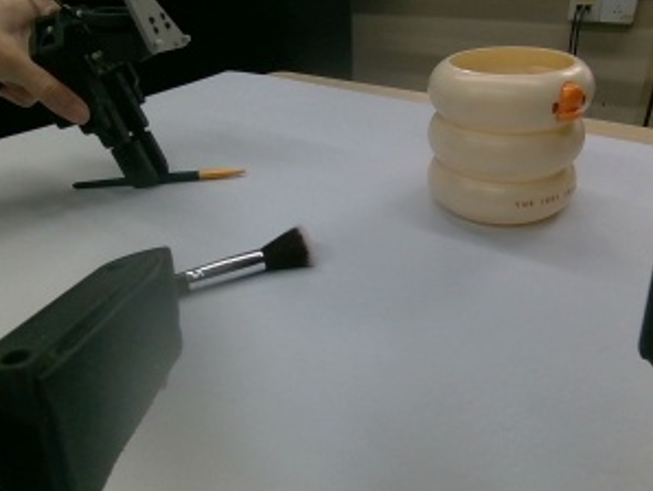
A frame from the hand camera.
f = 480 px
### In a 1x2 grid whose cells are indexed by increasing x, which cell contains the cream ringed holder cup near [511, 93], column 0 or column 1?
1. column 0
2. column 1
2

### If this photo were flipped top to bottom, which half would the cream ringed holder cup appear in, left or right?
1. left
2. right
2

